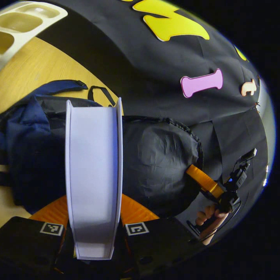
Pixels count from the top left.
the surface at (178, 80) depth = 48.4 centimetres
measured depth of the book at (93, 171) = 8.6 centimetres
the surface at (172, 81) z distance from camera = 48.8 centimetres
the surface at (181, 89) depth (from camera) = 52.1 centimetres
depth reading for the surface at (125, 51) = 36.3 centimetres
